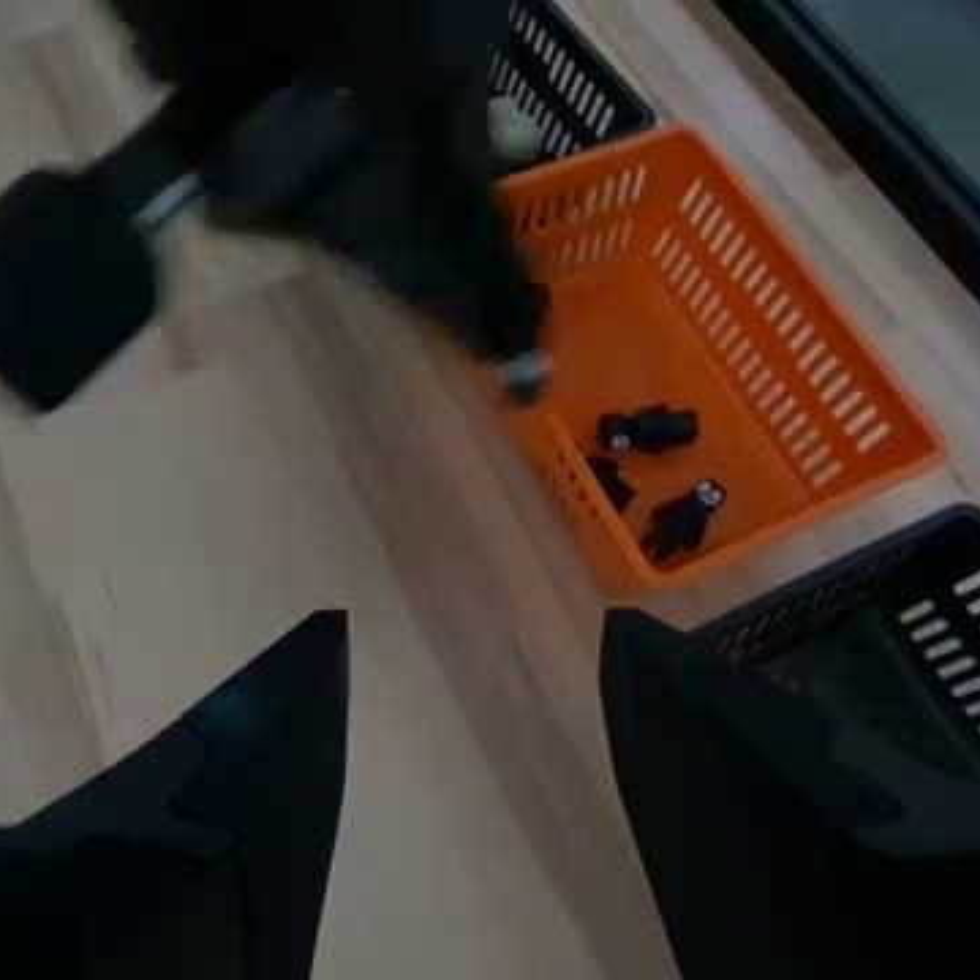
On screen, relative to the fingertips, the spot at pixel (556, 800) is lower.
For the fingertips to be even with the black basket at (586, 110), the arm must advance 29 centimeters.
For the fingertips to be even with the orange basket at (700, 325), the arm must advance 25 centimeters.
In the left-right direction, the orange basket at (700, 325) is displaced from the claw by 11 centimeters right.
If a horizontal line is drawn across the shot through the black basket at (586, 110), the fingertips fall below it.
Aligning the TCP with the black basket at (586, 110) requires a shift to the right.
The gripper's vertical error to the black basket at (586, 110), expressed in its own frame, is 8 centimeters up.
